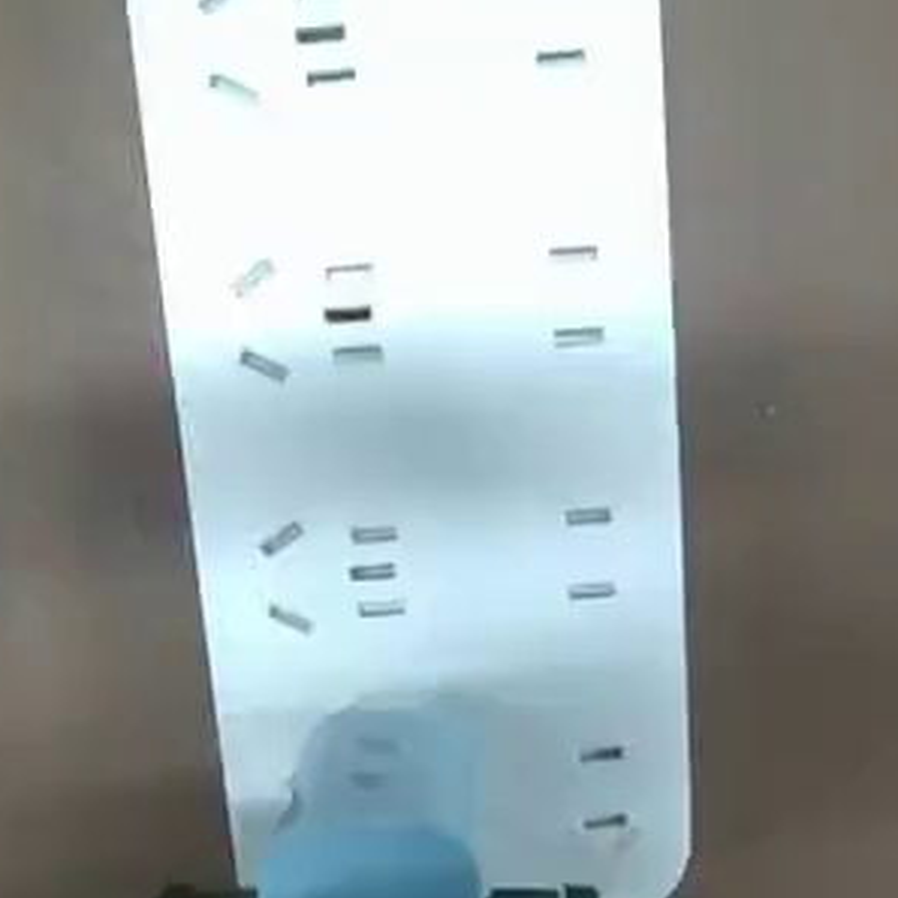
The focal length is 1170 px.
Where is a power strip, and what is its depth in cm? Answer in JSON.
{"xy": [399, 64], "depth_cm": 17.5}
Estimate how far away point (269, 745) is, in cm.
19.7
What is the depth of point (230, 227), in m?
0.180
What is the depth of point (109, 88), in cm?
19.4
